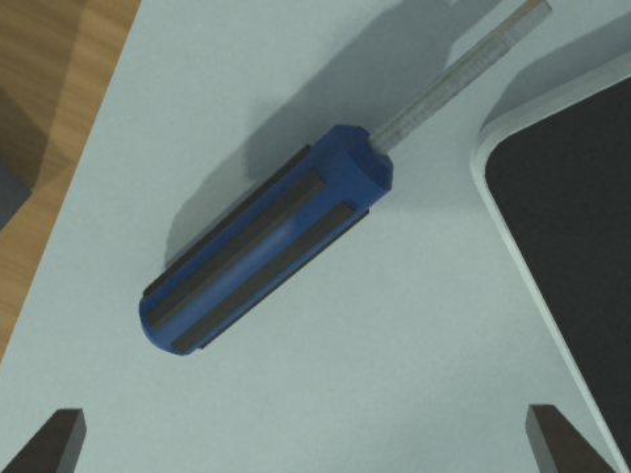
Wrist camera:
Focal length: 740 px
- Does the spot at pixel (379, 331) lie farther from the camera than the screwdriver @ (303, 209)? Answer yes or no.
= yes
- I need to know which of the spot at pixel (485, 147) and the spot at pixel (459, 291) is farther from the camera.
= spot at pixel (459, 291)
- Relative to the camera, is the spot at pixel (477, 101) nearer than the spot at pixel (270, 325)? Answer yes or no.
= yes
- How far back from the lens is the spot at pixel (44, 174) in centimeters? Just the number.
= 16.3
